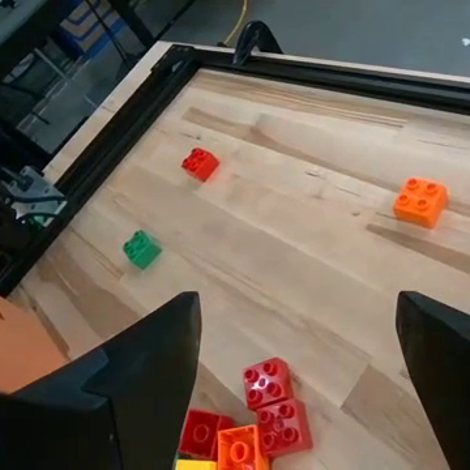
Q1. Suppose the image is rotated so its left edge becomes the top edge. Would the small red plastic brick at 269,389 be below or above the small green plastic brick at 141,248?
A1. below

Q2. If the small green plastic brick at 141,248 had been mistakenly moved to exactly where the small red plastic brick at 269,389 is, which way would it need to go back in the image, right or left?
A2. left

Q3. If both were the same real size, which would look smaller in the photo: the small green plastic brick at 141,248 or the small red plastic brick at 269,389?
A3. the small green plastic brick

